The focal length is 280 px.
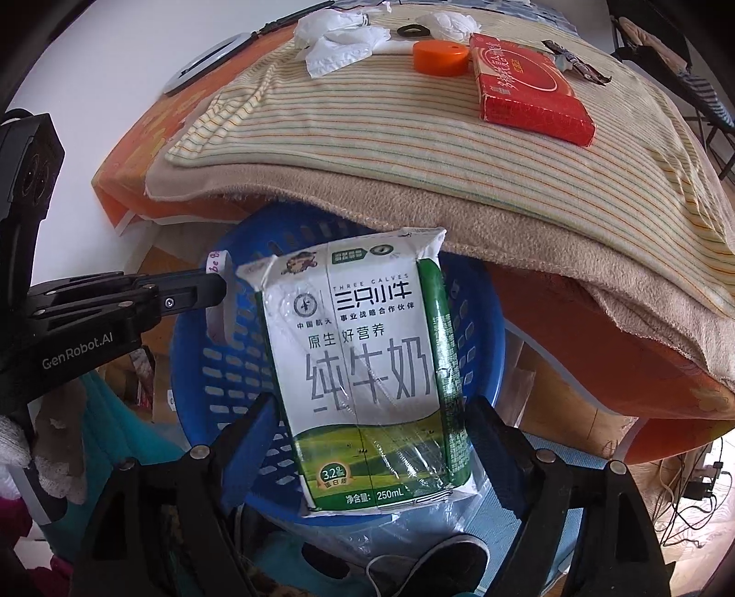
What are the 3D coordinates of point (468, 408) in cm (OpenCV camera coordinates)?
(3.9, 3.6, 10.4)

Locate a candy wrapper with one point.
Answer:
(573, 64)

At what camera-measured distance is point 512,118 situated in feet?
0.397

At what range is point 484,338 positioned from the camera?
16.1cm

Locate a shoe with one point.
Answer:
(440, 565)

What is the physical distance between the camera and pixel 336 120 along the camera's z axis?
6.04 inches

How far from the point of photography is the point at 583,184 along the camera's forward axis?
0.111m

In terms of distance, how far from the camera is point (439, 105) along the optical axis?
14.3 cm

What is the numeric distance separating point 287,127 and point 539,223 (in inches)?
6.77

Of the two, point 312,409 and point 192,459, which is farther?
point 312,409

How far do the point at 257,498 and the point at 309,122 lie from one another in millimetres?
250

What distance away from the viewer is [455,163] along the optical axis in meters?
0.127

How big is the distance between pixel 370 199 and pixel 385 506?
0.142 meters

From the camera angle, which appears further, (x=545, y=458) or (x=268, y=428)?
(x=268, y=428)

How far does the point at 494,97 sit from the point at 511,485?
18.6 cm

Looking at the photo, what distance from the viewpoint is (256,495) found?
0.469 feet

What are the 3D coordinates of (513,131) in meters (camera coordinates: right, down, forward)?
(0.088, -0.114, 0.128)

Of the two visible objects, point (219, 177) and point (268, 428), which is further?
point (219, 177)

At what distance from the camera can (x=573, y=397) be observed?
0.341 meters
